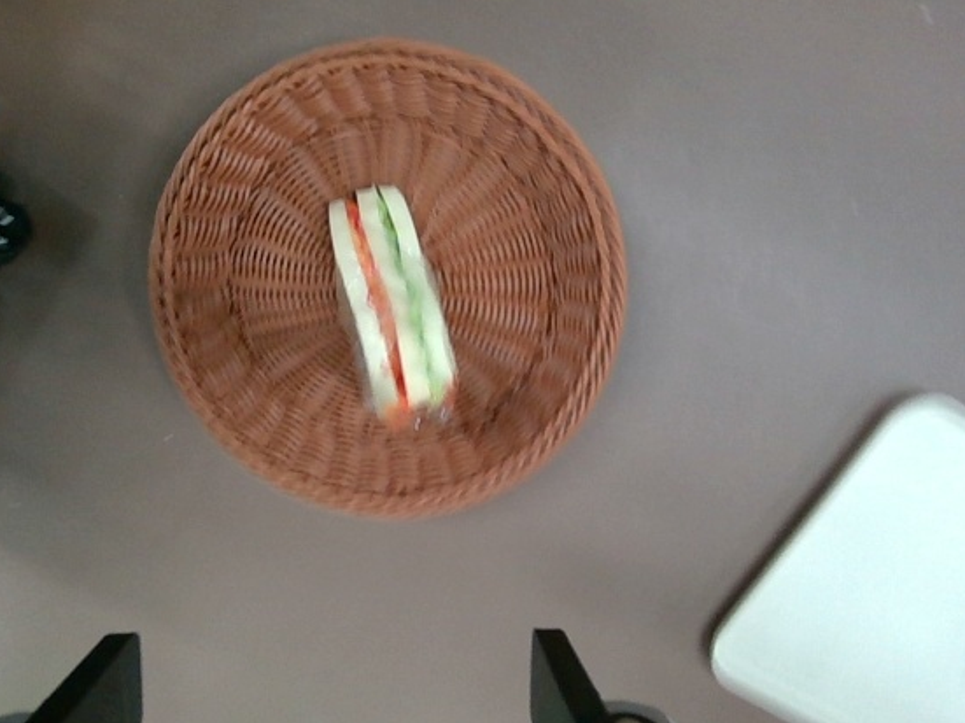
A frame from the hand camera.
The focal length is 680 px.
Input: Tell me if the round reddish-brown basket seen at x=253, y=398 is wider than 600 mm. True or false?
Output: False.
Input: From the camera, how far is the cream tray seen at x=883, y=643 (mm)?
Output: 526 mm.
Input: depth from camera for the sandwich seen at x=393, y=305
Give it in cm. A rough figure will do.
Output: 38 cm.
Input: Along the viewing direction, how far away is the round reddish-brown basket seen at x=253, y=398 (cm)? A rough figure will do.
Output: 46 cm.
